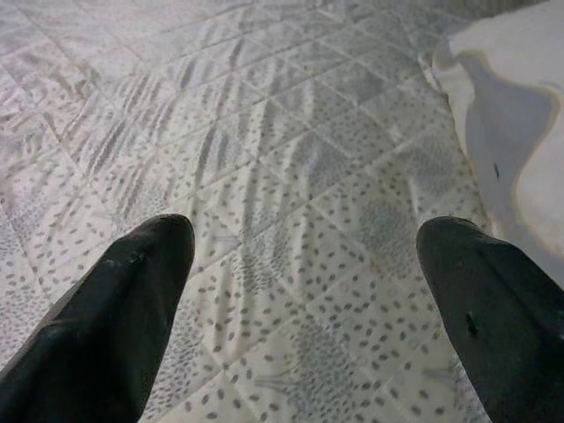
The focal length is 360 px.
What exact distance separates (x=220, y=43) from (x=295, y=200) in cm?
38.9

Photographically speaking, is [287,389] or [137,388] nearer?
[137,388]

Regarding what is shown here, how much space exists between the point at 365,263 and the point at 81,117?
18.33 inches

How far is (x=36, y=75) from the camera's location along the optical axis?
60.5 cm

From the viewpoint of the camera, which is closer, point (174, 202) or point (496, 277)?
point (496, 277)

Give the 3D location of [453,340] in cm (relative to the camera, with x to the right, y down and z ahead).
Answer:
(3.9, 3.0, 8.3)

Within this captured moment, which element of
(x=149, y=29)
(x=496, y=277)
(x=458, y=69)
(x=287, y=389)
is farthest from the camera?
(x=149, y=29)

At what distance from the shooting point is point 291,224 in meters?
0.426

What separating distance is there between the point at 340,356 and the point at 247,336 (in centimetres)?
9.1

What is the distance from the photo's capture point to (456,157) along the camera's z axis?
50.0 centimetres

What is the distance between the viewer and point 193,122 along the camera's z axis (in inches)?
20.85

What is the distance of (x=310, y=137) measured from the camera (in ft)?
1.680

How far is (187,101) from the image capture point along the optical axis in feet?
1.835

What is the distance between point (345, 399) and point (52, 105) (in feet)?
1.923

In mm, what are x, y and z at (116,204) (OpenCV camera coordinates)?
(-207, -11, 442)

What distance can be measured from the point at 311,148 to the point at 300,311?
0.234 m

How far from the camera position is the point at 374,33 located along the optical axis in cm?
68.5

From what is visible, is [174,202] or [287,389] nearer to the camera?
[287,389]

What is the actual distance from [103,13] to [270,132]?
1.652ft

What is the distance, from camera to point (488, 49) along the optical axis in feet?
1.519

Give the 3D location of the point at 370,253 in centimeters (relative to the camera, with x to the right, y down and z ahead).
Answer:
(9.8, 4.6, 40.7)

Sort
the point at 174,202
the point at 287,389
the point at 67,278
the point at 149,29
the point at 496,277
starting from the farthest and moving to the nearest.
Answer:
1. the point at 149,29
2. the point at 174,202
3. the point at 67,278
4. the point at 287,389
5. the point at 496,277

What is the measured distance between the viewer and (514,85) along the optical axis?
1.341ft
